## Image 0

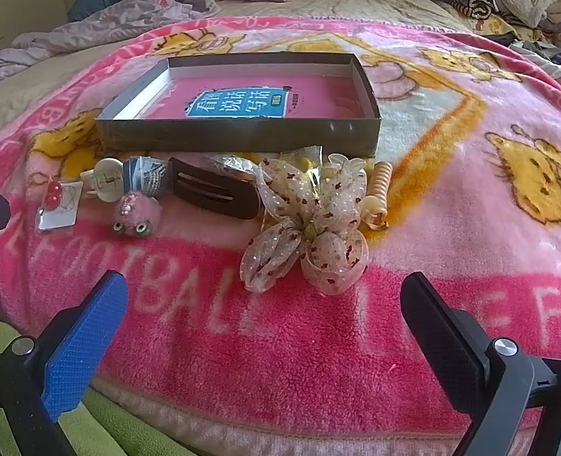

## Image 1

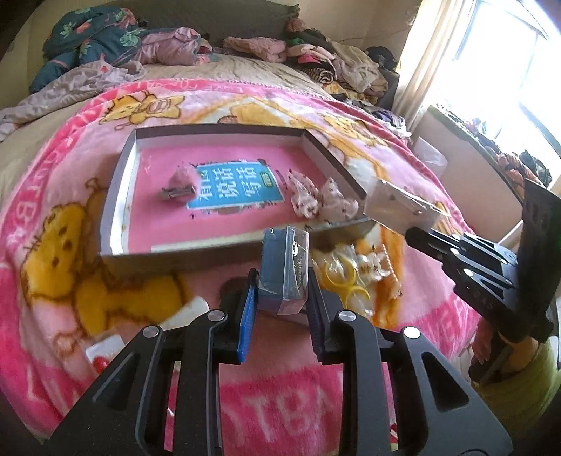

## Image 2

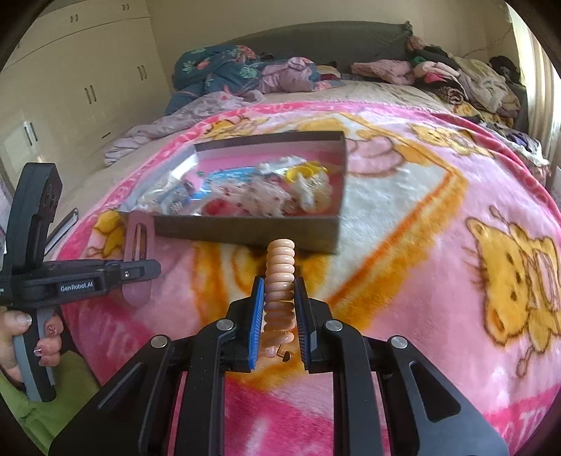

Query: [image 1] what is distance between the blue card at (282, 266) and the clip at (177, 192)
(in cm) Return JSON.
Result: {"value_cm": 17}
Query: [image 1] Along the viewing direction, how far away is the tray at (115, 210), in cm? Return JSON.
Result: {"value_cm": 17}
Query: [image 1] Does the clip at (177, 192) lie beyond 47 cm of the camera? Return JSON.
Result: {"value": false}
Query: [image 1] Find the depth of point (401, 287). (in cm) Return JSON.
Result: {"value_cm": 24}
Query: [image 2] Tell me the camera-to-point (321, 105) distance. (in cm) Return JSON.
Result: {"value_cm": 62}
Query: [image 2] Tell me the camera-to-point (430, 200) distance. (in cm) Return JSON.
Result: {"value_cm": 21}
